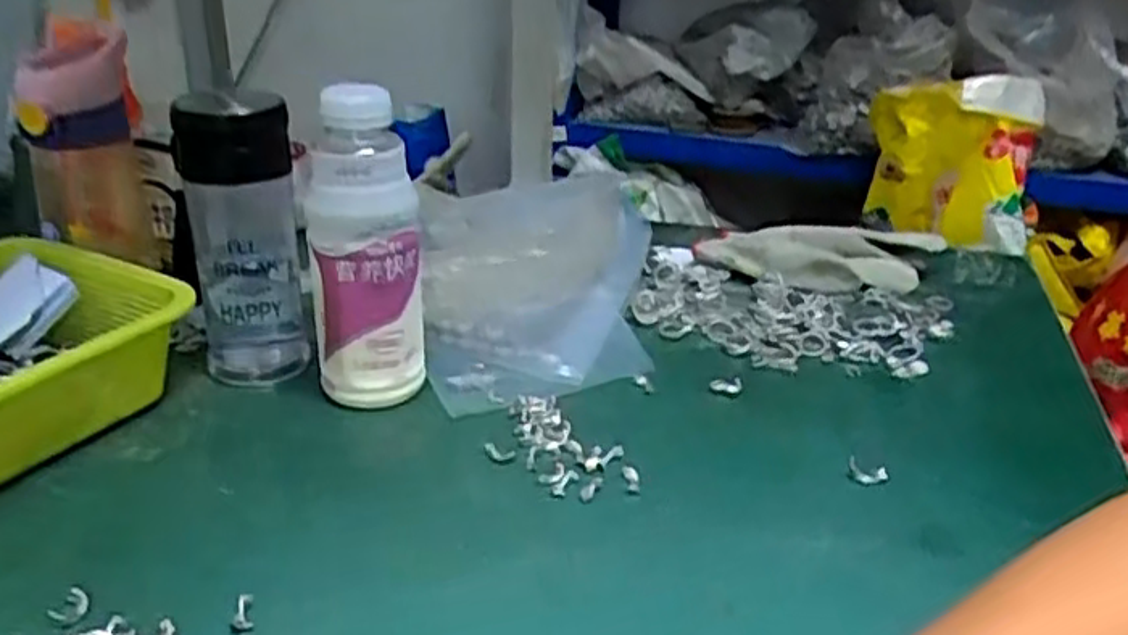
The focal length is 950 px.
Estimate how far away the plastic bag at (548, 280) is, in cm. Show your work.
Opposite edges: (507, 187), (506, 406)
True size ≈ 17.3 cm
Size in the image = √((507 - 506)² + (406 - 187)²) = 219 px
Distance = focal length · true size / size in the image = 950 · 17.3 / 219 = 75.0 cm
